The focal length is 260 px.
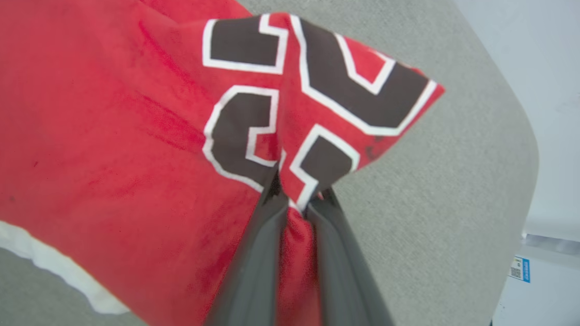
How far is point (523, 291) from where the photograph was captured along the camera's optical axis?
2.503 ft

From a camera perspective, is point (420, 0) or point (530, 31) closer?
point (420, 0)

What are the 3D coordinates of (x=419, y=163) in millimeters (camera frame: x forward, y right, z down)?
(234, 121, 0)

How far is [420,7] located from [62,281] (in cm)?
37.4

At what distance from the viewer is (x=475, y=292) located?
0.899ft

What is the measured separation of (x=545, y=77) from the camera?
1.475ft

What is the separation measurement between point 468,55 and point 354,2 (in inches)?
7.18

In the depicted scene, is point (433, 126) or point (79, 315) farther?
point (433, 126)

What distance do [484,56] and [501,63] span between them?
0.236 m

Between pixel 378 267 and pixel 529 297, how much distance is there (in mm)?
919

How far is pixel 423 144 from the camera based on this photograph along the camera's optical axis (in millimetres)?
238

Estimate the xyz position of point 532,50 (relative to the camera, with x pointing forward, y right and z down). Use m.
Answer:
(0.428, 0.445, -0.206)

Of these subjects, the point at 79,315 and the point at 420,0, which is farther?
the point at 420,0

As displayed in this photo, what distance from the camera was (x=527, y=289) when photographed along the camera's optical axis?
756 millimetres

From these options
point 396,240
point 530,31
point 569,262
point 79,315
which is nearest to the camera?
point 79,315

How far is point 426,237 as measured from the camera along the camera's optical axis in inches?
9.33

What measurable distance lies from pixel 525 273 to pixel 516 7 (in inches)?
31.54

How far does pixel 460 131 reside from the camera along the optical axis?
0.268 metres

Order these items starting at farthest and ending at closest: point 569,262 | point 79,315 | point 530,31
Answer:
point 569,262, point 530,31, point 79,315

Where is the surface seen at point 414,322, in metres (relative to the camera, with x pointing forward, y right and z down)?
(0.233, 0.115, 0.148)

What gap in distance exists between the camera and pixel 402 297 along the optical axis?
225mm

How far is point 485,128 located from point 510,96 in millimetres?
111

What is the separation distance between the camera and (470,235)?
0.880 ft
